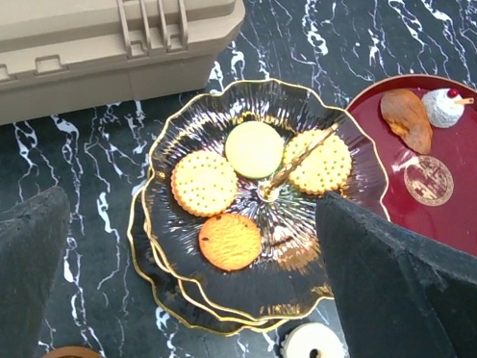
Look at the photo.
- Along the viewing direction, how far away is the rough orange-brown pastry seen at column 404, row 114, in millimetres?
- About 580 millimetres.
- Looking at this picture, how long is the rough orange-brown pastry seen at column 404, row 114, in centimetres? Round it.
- About 9 centimetres.
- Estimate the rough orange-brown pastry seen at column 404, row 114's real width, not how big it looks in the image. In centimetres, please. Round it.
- About 5 centimetres.
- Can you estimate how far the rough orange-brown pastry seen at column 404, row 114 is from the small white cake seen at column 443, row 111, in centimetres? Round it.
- About 5 centimetres.
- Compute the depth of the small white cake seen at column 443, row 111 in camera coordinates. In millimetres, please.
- About 576 millimetres.
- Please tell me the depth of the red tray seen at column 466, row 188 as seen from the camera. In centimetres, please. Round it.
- About 57 centimetres.
